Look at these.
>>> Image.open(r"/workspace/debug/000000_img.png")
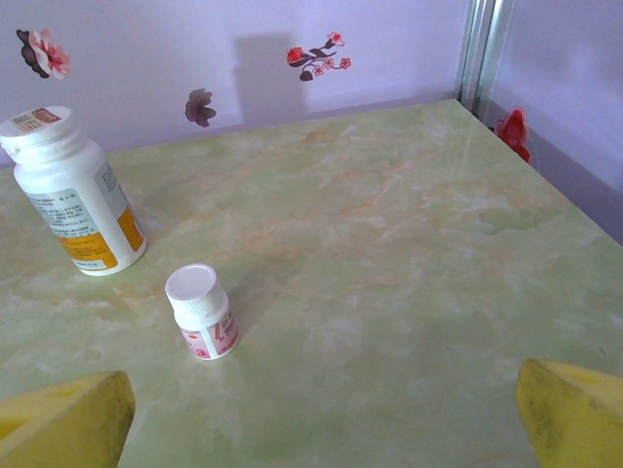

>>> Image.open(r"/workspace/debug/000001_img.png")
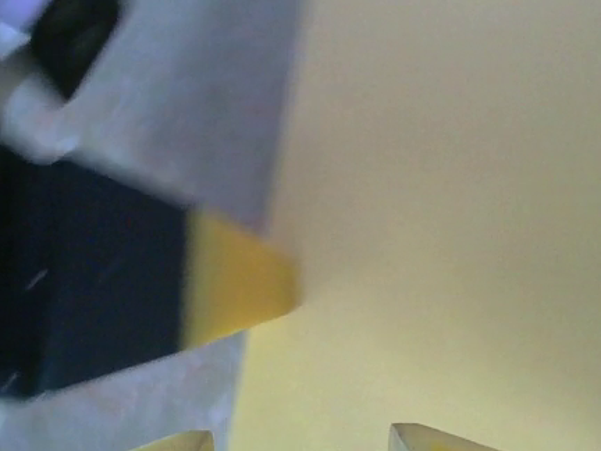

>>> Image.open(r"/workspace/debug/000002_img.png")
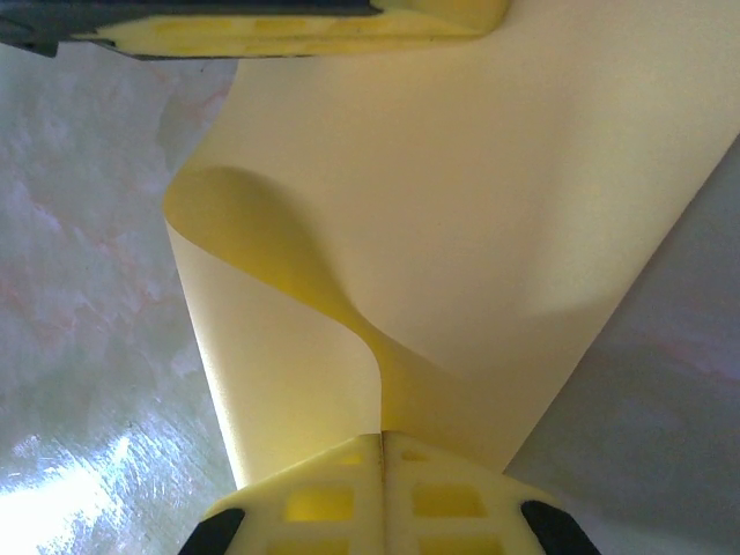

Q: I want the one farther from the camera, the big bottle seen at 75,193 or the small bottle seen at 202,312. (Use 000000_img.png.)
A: The big bottle is farther.
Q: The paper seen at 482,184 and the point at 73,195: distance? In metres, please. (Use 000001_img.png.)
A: Roughly 0.111m in a straight line.
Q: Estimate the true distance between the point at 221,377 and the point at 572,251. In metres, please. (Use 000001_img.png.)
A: About 0.139m, straight-line.
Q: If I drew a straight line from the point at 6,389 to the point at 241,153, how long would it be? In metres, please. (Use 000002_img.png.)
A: I get 0.168m.
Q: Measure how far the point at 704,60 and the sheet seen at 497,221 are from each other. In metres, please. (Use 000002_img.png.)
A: Straight line: 0.038m.
